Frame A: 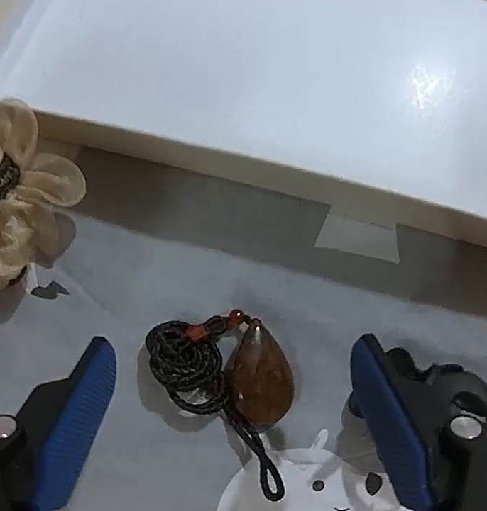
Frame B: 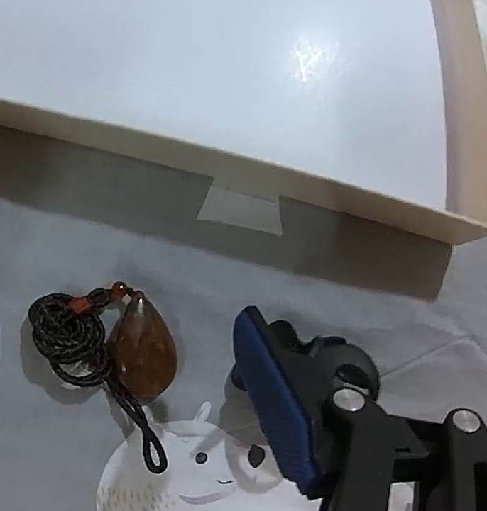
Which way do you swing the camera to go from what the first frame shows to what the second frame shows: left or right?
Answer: right
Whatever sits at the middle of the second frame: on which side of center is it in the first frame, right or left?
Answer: right
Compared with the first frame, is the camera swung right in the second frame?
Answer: yes
